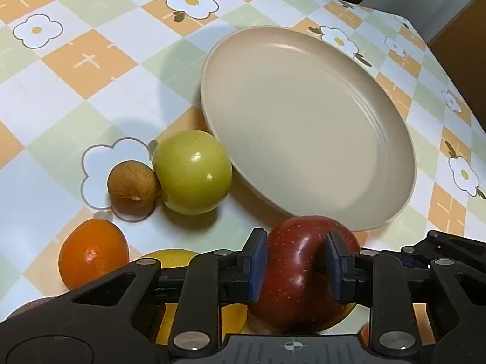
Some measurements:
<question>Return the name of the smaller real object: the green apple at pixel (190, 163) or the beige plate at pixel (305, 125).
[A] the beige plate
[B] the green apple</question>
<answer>B</answer>
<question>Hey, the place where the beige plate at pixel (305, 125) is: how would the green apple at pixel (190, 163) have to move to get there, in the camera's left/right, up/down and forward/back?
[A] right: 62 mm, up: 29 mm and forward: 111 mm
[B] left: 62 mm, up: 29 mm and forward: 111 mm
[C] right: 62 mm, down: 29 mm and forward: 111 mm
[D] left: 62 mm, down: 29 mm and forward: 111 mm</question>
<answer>A</answer>
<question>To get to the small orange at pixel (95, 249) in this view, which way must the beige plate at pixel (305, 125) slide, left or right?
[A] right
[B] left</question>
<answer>B</answer>
